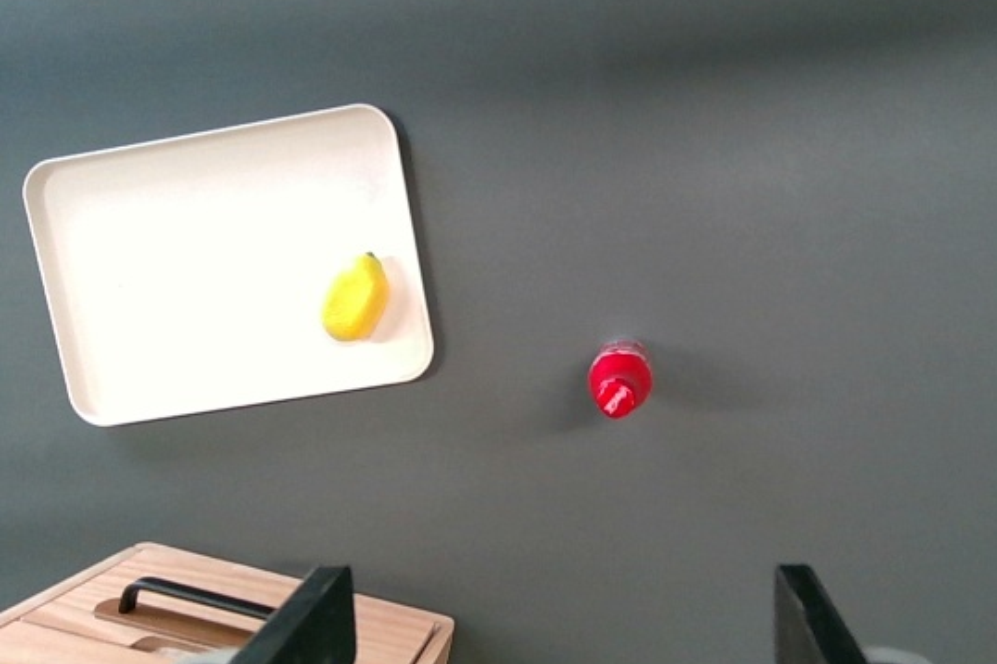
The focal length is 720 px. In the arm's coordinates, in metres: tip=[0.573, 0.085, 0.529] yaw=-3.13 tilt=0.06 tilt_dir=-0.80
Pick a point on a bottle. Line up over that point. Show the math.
Bottle: pixel (619, 373)
Spot straight below the gripper: (615, 348)
Offset right in the image ≈ 0.005 m
Offset up in the image ≈ -0.013 m
Image right, in the arm's axes = (cos(yaw), sin(yaw)) = (cos(-3.13), sin(-3.13)) = (-1.000, -0.012)
Image up, in the arm's axes = (-sin(yaw), cos(yaw)) = (0.012, -1.000)
Move = offset right × image right + offset up × image up = 0.005 × (-1.000, -0.012) + (-0.013) × (0.012, -1.000) = (-0.005, 0.013) m
Target = tip + move = (0.573, 0.085) + (-0.005, 0.013) = (0.568, 0.098) m
Distance to move = √((-0.005)² + 0.013²) = 0.014 m
Already lined up (within 0.02 m)? 0.014 < 0.02, so yes
